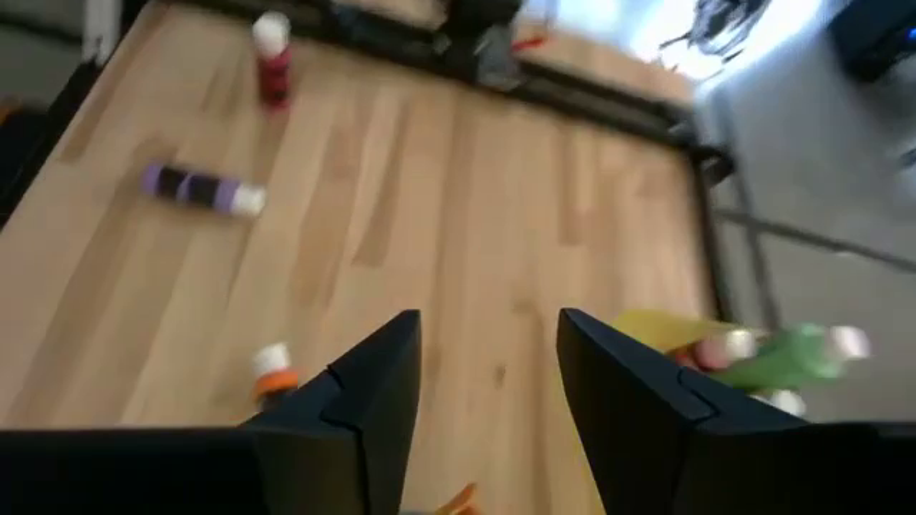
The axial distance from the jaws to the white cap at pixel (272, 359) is 0.22 meters.
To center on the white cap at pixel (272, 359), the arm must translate left.
